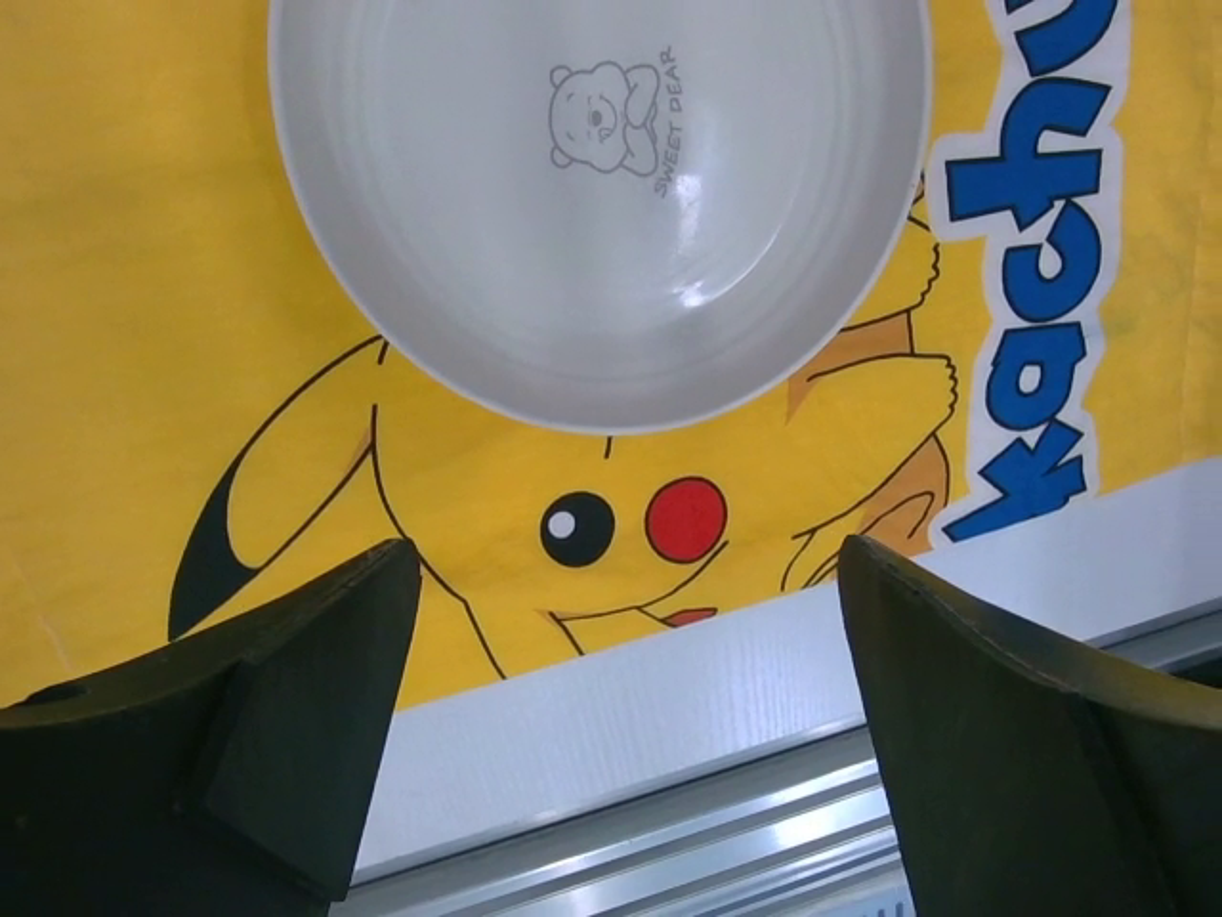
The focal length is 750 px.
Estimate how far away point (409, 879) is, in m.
0.33
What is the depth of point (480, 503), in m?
0.28
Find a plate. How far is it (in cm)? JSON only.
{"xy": [592, 211], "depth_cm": 24.7}
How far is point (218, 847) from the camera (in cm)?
7.9
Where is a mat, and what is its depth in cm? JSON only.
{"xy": [153, 287], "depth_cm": 22.7}
